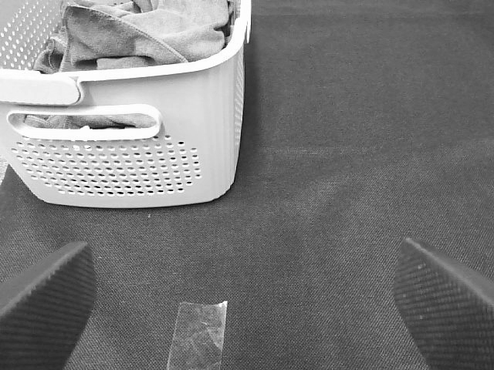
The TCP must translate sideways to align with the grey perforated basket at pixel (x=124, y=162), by 10.8 cm to the left.
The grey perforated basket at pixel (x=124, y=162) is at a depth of 35.3 cm.
